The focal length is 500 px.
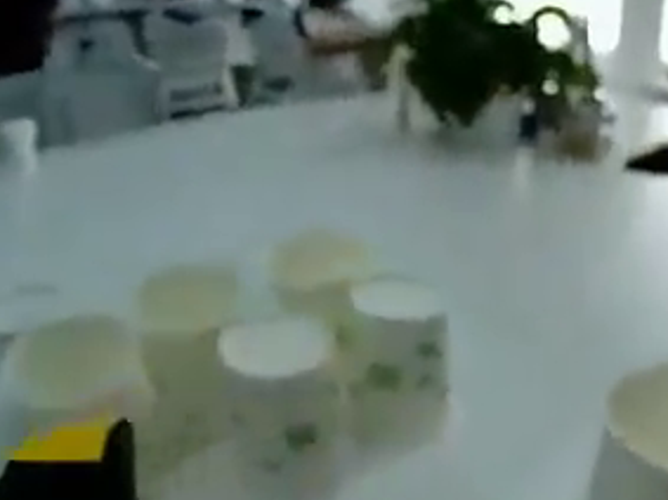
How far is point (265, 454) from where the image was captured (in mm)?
212

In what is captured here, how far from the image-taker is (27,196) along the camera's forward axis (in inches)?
25.62

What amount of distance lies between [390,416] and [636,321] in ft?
0.79

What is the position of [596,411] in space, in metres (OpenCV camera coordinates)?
(0.159, 0.105, 0.272)

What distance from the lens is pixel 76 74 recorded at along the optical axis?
94.1 cm

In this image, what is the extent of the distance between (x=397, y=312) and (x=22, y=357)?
18.6cm

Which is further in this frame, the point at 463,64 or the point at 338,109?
the point at 338,109

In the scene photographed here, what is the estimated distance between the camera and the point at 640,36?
412.6cm

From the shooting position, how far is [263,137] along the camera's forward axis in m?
0.95

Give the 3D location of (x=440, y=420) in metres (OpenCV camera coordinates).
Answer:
(0.058, 0.097, 0.268)

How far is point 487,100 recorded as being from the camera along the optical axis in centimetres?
79.1

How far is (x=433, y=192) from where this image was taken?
64.9 cm

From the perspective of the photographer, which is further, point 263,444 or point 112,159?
point 112,159

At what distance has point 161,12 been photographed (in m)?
4.51

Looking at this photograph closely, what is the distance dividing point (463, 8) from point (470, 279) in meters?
0.54

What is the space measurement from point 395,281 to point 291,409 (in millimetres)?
99

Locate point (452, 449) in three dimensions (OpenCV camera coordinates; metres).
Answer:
(0.063, 0.112, 0.260)

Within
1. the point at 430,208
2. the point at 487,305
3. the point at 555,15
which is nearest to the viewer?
the point at 487,305

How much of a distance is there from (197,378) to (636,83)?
17.955 ft

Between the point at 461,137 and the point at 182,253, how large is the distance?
57.6 centimetres

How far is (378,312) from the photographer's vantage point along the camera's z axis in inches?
9.45

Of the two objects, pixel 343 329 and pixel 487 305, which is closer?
pixel 343 329

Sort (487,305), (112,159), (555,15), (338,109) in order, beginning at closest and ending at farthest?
(487,305), (555,15), (112,159), (338,109)
